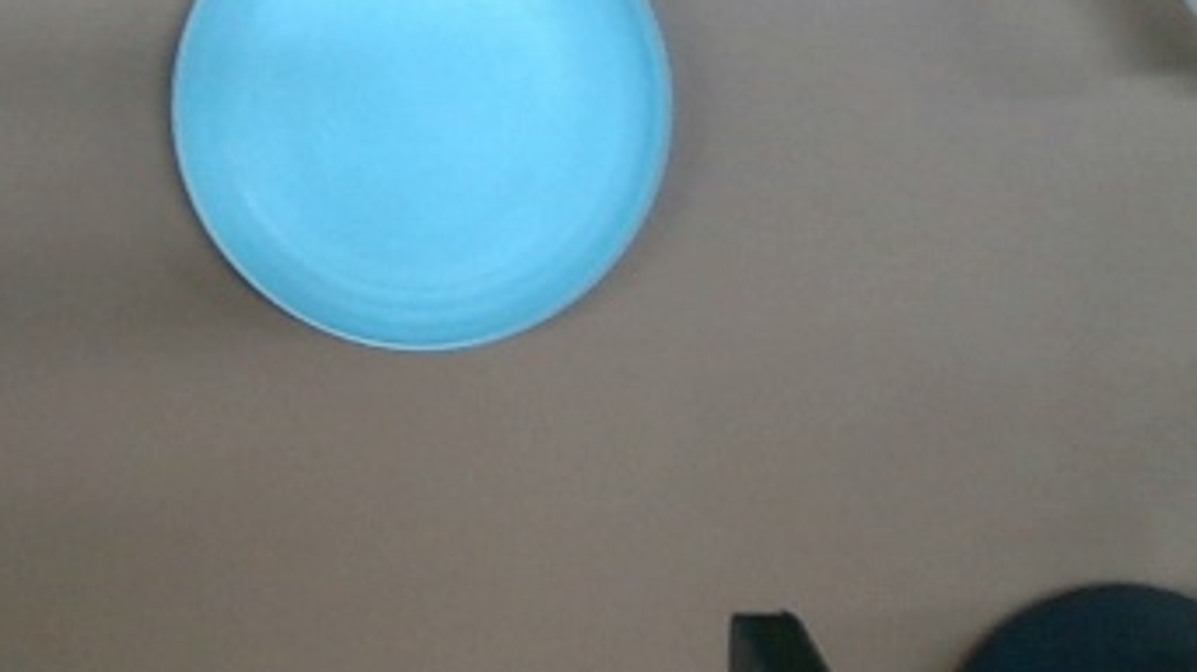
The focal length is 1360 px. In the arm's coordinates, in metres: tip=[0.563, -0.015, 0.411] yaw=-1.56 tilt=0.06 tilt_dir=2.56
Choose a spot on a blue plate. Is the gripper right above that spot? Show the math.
Blue plate: pixel (421, 64)
Where the gripper would land: (421, 123)
Gap right in the picture: about 0.000 m
Gap up in the picture: about 0.024 m
Picture right, in the arm's axes = (cos(yaw), sin(yaw)) = (cos(-1.56), sin(-1.56)) = (0.011, -1.000)
Picture up, in the arm's axes = (-sin(yaw), cos(yaw)) = (1.000, 0.011)
Move = gap right * picture right + gap up * picture up = 0.000 * (0.011, -1.000) + 0.024 * (1.000, 0.011) = (0.024, 0.000) m
Goal = tip + move = (0.563, -0.015) + (0.024, 0.000) = (0.587, -0.015) m
Length of the move = sqrt(0.024^2 + 0.000^2) = 0.024 m
Lined up (within 0.02 m)? 0.024 >= 0.02, so no
